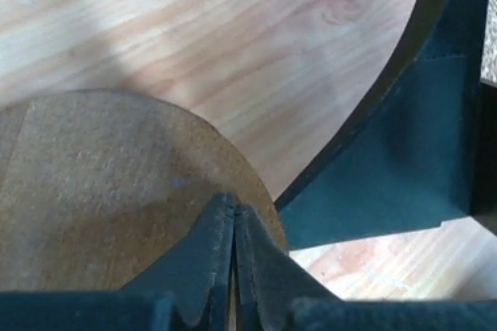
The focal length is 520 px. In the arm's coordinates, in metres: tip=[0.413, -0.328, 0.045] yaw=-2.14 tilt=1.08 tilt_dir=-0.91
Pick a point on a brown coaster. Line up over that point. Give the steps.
Brown coaster: pixel (66, 188)
Spot straight below the gripper: (176, 208)
Error right in the picture ≈ -0.044 m
Error up in the picture ≈ 0.005 m
Picture right, in the arm's axes = (cos(yaw), sin(yaw)) = (cos(-2.14), sin(-2.14)) = (-0.539, -0.842)
Picture up, in the arm's axes = (-sin(yaw), cos(yaw)) = (0.842, -0.539)
Move = error right · picture right + error up · picture up = -0.044 · (-0.539, -0.842) + 0.005 · (0.842, -0.539) = (0.028, 0.034) m
Goal = tip + move = (0.413, -0.328) + (0.028, 0.034) = (0.441, -0.294) m
Length of the move = √(0.028² + 0.034²) = 0.044 m
Lined up to begin with (within 0.02 m)? 0.044 ≥ 0.02, so no
